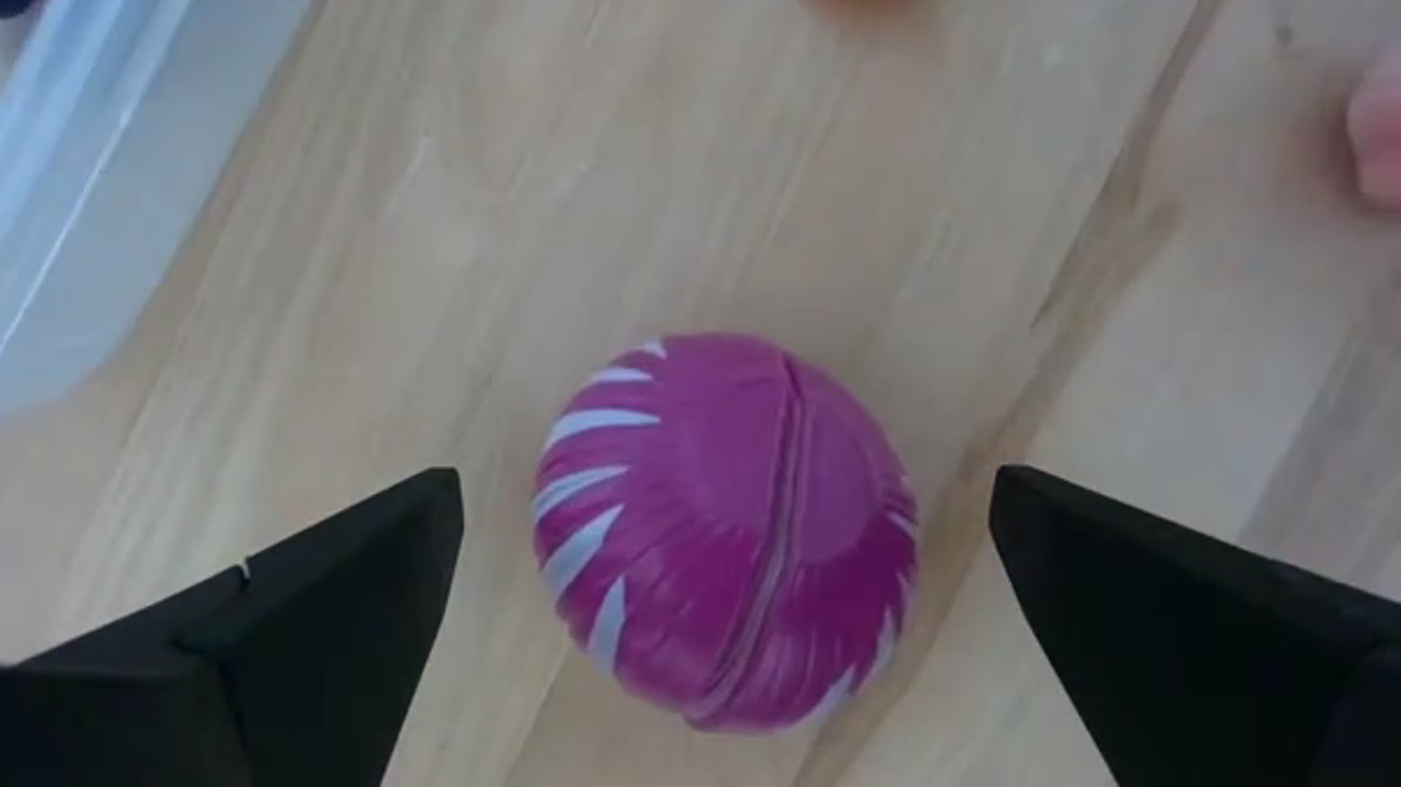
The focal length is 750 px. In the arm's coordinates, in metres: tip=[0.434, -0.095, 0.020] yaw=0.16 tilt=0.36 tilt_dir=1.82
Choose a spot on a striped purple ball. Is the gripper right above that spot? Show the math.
Striped purple ball: pixel (727, 535)
Spot straight below the gripper: (733, 506)
Error right in the image ≈ -0.002 m
Error up in the image ≈ -0.001 m
Image right, in the arm's axes = (cos(yaw), sin(yaw)) = (cos(0.16), sin(0.16)) = (0.987, 0.159)
Image up, in the arm's axes = (-sin(yaw), cos(yaw)) = (-0.159, 0.987)
Move = error right × image right + error up × image up = -0.002 × (0.987, 0.159) + (-0.001) × (-0.159, 0.987) = (-0.002, -0.001) m
New position = tip + move = (0.434, -0.095) + (-0.002, -0.001) = (0.432, -0.096) m
Distance to move = √((-0.002)² + (-0.001)²) = 0.002 m
Lined up (within 0.02 m)? 0.002 < 0.02, so yes
